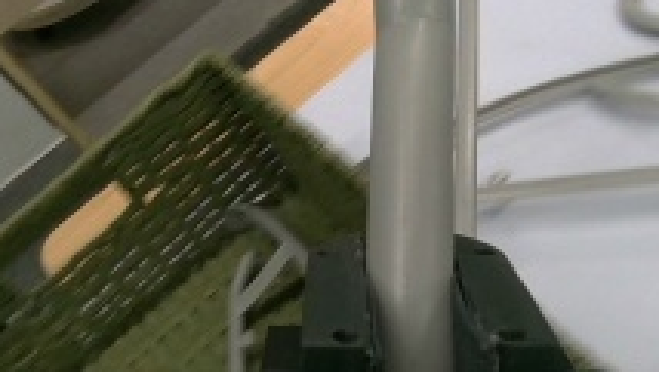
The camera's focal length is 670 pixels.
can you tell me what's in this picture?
a blurry close-up of a grey tube held in a dark gripper, with a green woven-look basket on the left and thin grey rods or tubes over a pale surface on the right.
What's the depth to the point at x=611, y=324? (in metres) Just the number.
0.326
which is nearer, the point at x=309, y=238 or the point at x=20, y=7
point at x=309, y=238
What's the range from the camera to the point at x=549, y=336? (in metres) Just the number.
0.078
How far is the basket seen at x=143, y=238 from me, looking through this camera? (in metres) Just the number.
0.394
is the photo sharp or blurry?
fairly blurry and low-res
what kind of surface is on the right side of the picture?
it's a plain, pale whitish surface.
